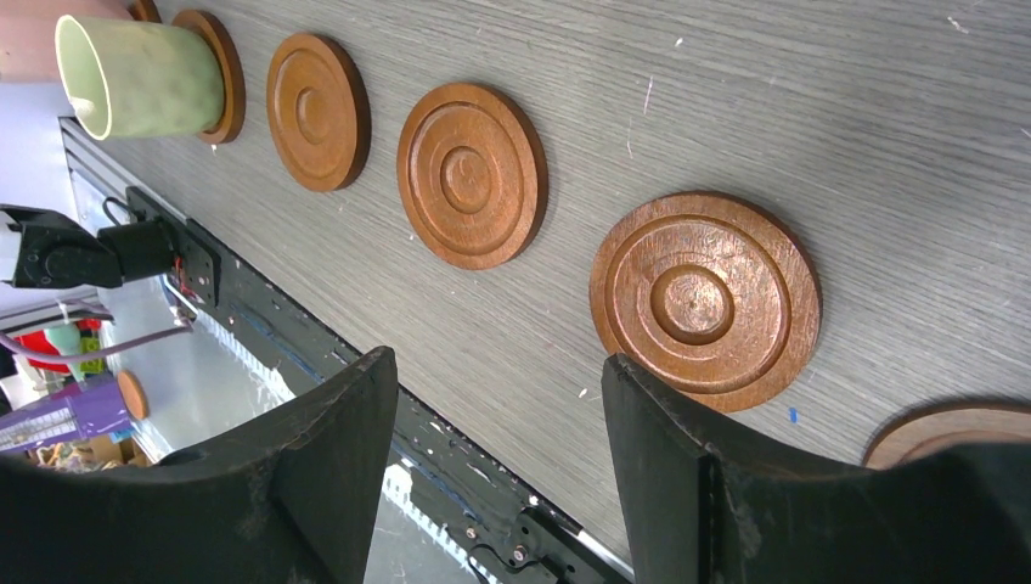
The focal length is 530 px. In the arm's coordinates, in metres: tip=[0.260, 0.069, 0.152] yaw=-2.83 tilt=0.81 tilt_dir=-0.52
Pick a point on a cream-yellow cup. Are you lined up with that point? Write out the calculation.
Cream-yellow cup: pixel (141, 73)
Where the gripper would land, going straight down: (663, 265)
Offset right in the image ≈ -0.383 m
Offset up in the image ≈ 0.106 m
Image right, in the arm's axes = (cos(yaw), sin(yaw)) = (cos(-2.83), sin(-2.83)) = (-0.952, -0.307)
Image up, in the arm's axes = (-sin(yaw), cos(yaw)) = (0.307, -0.952)
Move = offset right · image right + offset up · image up = -0.383 · (-0.952, -0.307) + 0.106 · (0.307, -0.952) = (0.397, 0.017) m
Goal = tip + move = (0.260, 0.069) + (0.397, 0.017) = (0.657, 0.086) m
Length of the move = √(0.397² + 0.017²) = 0.397 m
Lined up (within 0.02 m)? 0.397 ≥ 0.02, so no
